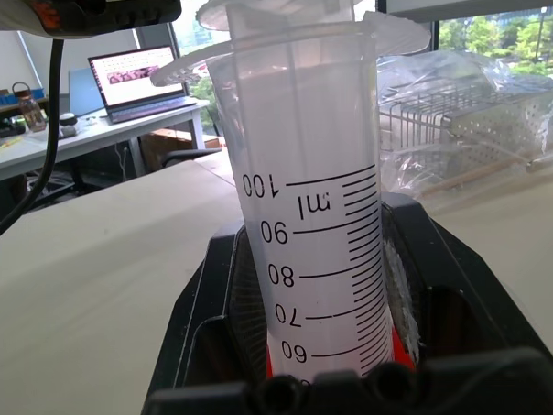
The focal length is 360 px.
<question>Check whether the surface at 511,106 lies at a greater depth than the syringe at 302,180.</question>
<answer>yes</answer>
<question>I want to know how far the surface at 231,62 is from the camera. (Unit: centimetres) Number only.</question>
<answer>6.9</answer>
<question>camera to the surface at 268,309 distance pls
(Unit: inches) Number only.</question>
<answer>3.3</answer>
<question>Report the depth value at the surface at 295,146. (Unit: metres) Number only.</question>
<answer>0.068</answer>
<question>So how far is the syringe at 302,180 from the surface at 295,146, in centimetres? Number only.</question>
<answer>0.7</answer>
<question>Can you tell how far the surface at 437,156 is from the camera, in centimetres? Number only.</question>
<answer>33.1</answer>
